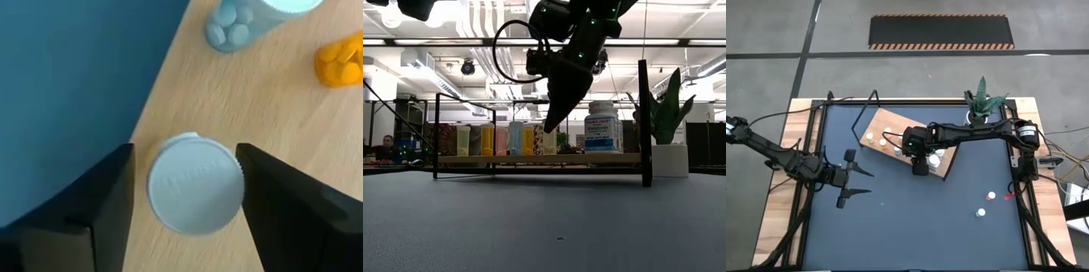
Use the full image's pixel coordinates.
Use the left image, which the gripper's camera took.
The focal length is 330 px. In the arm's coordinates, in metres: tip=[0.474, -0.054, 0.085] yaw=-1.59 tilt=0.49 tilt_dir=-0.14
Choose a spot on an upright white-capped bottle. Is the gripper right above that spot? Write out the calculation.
Upright white-capped bottle: pixel (195, 185)
Spot straight below the gripper: (194, 161)
Gap right in the picture ≈ -0.003 m
Gap up in the picture ≈ -0.005 m
Picture right, in the arm's axes = (cos(yaw), sin(yaw)) = (cos(-1.59), sin(-1.59)) = (-0.019, -1.000)
Picture up, in the arm's axes = (-sin(yaw), cos(yaw)) = (1.000, -0.019)
Move = gap right × picture right + gap up × picture up = -0.003 × (-0.019, -1.000) + (-0.005) × (1.000, -0.019) = (-0.005, 0.003) m
Target = tip + move = (0.474, -0.054) + (-0.005, 0.003) = (0.469, -0.051) m
Distance to move = √((-0.005)² + 0.003²) = 0.006 m
Lined up (within 0.02 m)? 0.006 < 0.02, so yes
